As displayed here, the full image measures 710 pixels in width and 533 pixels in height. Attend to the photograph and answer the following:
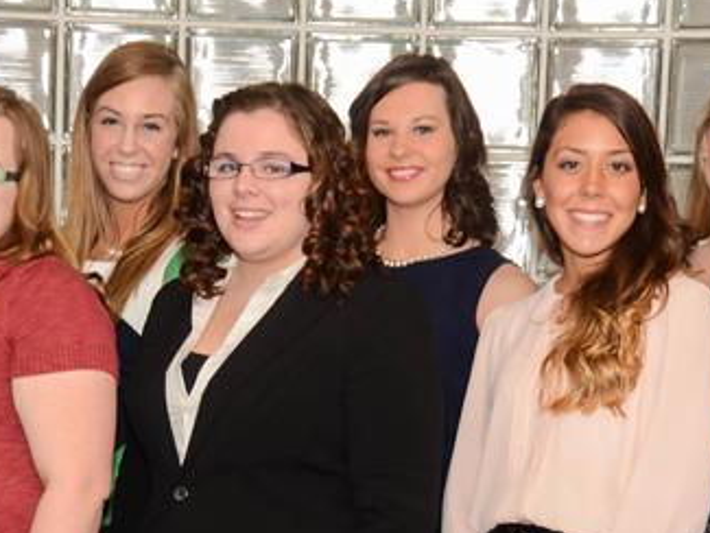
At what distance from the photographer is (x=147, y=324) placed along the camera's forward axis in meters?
2.35

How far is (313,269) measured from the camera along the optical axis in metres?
2.13

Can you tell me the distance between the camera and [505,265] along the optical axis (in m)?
2.73

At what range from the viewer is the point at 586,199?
2.34 m

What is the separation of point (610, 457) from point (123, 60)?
1.29 metres

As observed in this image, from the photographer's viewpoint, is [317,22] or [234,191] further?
[317,22]

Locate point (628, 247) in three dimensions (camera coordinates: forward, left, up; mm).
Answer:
(2356, -439, 30)

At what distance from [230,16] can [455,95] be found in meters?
1.09

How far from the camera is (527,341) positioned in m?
2.33

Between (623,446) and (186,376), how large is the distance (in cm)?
67

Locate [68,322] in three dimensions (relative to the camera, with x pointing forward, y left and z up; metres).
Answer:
(1.93, 0.40, -0.08)

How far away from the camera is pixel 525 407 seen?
2288 millimetres

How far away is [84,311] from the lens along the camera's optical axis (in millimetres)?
1959

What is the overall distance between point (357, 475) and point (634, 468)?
0.43 meters

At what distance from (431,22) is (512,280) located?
1.29 metres

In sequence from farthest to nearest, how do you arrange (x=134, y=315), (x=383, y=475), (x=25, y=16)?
(x=25, y=16) → (x=134, y=315) → (x=383, y=475)

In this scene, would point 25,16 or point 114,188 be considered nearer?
point 114,188

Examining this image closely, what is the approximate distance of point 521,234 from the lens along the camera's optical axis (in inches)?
150

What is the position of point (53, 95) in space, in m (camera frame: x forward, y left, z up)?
(3.64, 0.79, 0.45)

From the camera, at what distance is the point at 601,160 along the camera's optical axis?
93.1 inches

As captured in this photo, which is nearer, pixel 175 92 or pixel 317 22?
pixel 175 92

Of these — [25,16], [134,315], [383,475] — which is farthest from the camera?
[25,16]

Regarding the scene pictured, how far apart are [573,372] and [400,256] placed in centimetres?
65
